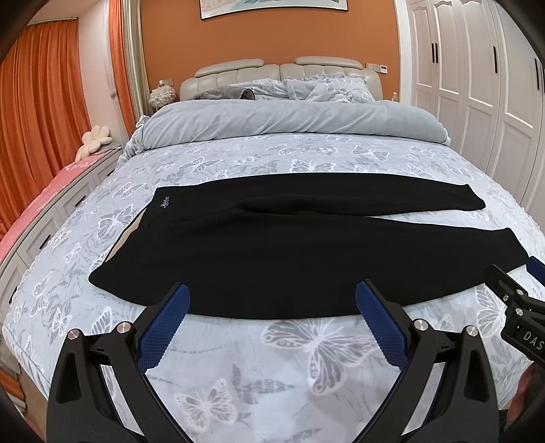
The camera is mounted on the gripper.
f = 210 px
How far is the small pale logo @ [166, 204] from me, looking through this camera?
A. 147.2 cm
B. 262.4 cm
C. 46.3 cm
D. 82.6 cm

C

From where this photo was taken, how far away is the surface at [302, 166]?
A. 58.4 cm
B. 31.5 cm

A

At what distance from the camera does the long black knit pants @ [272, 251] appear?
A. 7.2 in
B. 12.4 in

B

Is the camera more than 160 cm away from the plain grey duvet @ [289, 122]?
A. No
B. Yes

A

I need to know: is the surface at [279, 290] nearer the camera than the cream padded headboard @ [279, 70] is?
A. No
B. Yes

B

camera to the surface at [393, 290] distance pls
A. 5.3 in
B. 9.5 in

B

